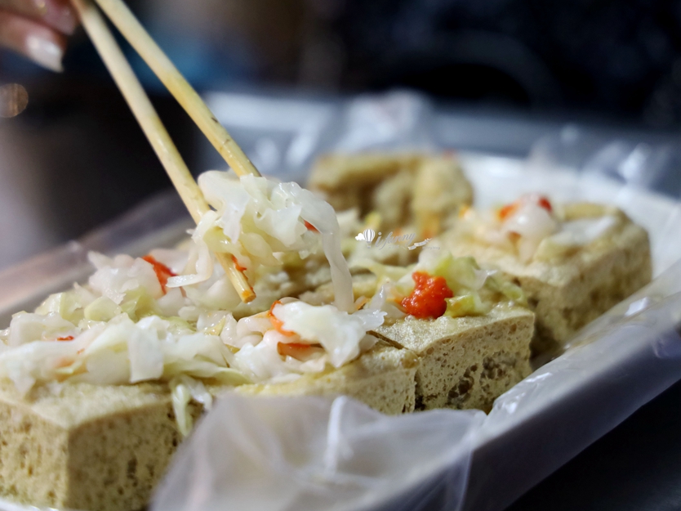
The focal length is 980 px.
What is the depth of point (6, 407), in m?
0.209
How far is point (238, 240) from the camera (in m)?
0.228
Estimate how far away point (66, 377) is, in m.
0.212
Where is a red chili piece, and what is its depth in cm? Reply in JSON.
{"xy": [427, 297], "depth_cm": 24.2}
